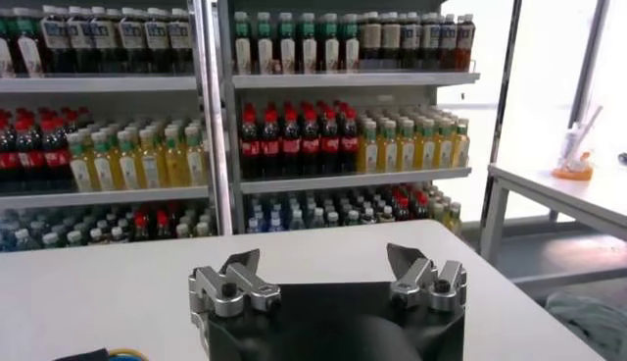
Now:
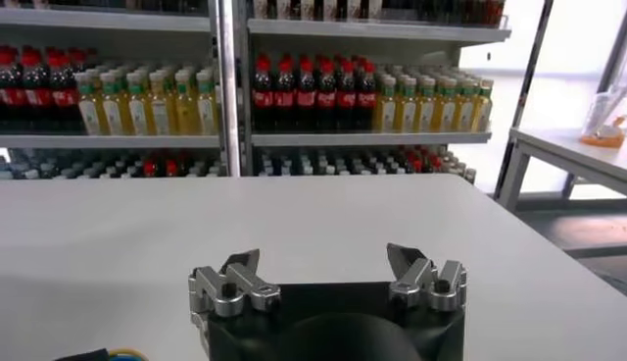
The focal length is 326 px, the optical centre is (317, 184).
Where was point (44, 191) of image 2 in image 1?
[35, 265]
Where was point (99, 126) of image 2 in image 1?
[90, 182]
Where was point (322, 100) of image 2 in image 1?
[307, 146]
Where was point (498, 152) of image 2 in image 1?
[479, 183]
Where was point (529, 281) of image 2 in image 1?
[501, 335]
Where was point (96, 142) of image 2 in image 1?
[87, 199]
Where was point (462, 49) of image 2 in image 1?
[438, 89]
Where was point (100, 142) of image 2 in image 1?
[91, 199]
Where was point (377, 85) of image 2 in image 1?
[359, 130]
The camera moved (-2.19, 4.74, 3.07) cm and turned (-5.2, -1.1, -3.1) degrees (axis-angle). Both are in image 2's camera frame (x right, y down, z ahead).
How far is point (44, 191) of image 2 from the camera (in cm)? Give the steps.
Match in image 1: (35, 265)
Lens distortion: small
Corrected for the turn = (35, 265) rotated by (5.2, 1.1, 3.1) degrees = (47, 219)
Disparity in y = 219 - 191 = 28 px
Pixels from centre = 219 - 184 = 35 px
Depth = (focal length * move down - pixels from centre * move ahead) / disparity = (326 * 4.74 - 35 * 3.07) / 28 = (1545.24 - 107.45) / 28 = 1437.79 / 28 = 51.3 cm
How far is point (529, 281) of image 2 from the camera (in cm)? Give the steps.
Match in image 1: (501, 335)
Lens distortion: small
Corrected for the turn = (501, 335) rotated by (5.2, 1.1, 3.1) degrees = (495, 311)
Disparity in x = 495 - 529 = -34 px
Pixels from centre = 495 - 317 = 178 px
Depth = (focal length * move right - pixels from centre * move ahead) / disparity = (326 * (-2.19) - 178 * 3.07) / (-34) = (-713.94 - 546.46) / (-34) = -1260.4 / (-34) = 37.1 cm
